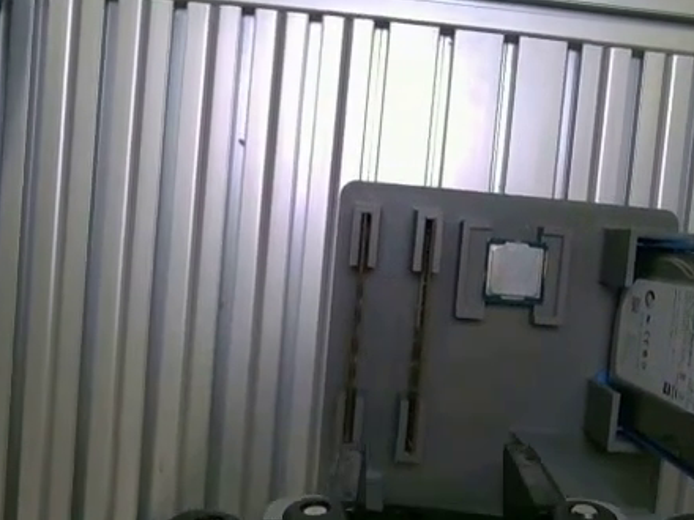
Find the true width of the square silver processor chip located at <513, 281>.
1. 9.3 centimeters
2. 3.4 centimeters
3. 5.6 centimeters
2.
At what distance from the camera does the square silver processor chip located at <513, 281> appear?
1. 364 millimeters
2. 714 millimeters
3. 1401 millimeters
1.
